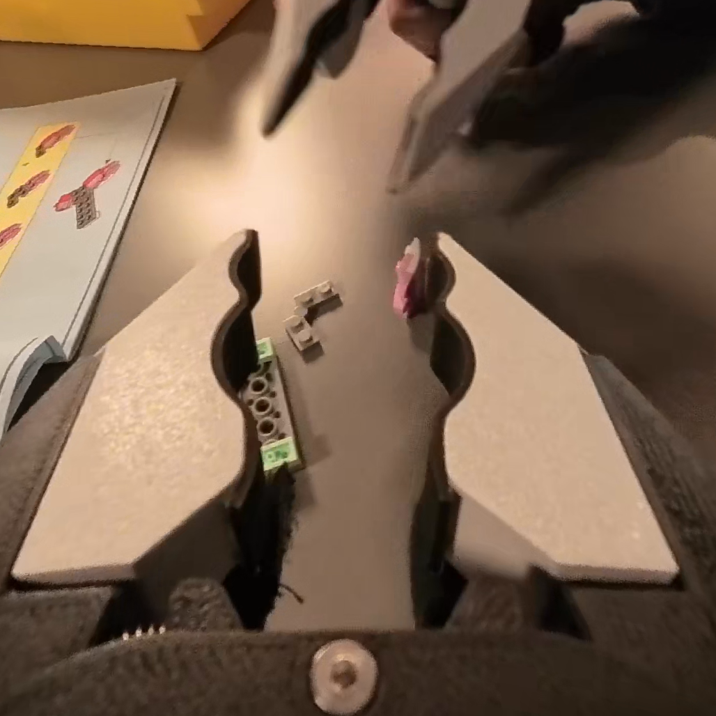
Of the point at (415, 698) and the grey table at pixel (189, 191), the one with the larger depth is the grey table at pixel (189, 191).
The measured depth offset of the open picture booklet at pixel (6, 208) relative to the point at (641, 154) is 5.1 centimeters.
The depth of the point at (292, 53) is 17.0 centimeters.
